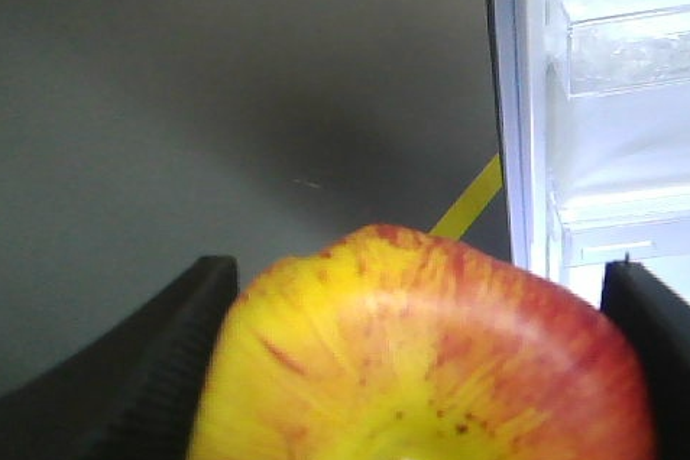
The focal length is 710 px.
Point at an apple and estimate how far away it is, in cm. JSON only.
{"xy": [398, 365], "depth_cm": 8.8}
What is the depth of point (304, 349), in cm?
8.8
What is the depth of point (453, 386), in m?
0.088
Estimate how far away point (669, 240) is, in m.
0.790
